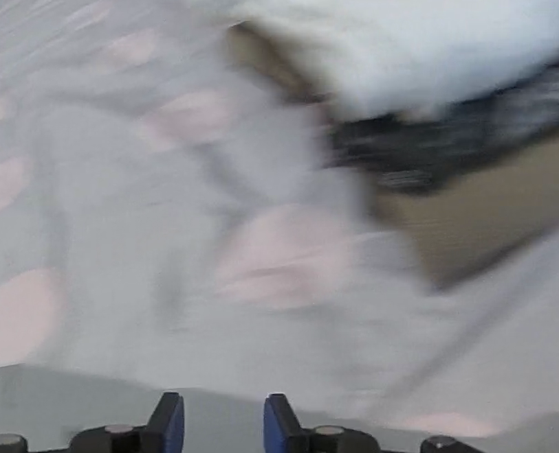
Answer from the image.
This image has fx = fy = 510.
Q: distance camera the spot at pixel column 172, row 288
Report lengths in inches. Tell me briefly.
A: The spot at pixel column 172, row 288 sits 11.1 inches from the camera.
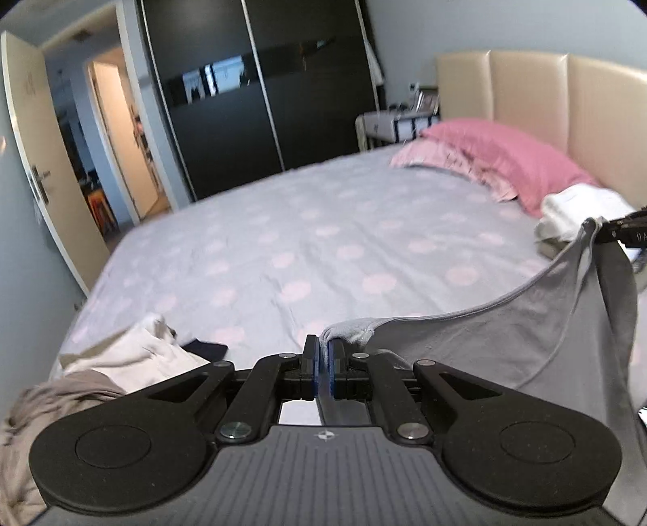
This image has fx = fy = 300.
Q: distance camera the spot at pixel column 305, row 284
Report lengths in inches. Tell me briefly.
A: The spot at pixel column 305, row 284 sits 26.9 inches from the camera.
